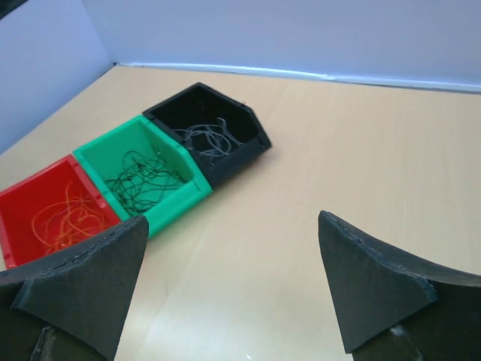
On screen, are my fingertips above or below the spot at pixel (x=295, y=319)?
above
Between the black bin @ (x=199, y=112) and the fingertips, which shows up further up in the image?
the black bin @ (x=199, y=112)
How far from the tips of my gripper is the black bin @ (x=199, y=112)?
43.0 cm
